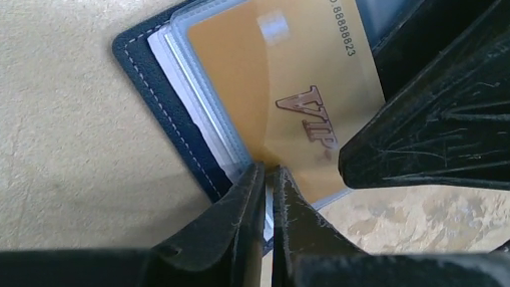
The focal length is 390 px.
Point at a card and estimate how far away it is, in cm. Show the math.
Position in the image: (287, 56)
Edge pixels: (233, 122), (372, 61)
Size in the image = sqrt((372 - 233)^2 + (122 - 61)^2) = 152 px
Real size: about 5.2 cm
Depth = focal length * real size / size in the image = 390 * 5.2 / 152 = 13.3 cm
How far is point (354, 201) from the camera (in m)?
0.189
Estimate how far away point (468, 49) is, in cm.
9.8
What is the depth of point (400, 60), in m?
0.136
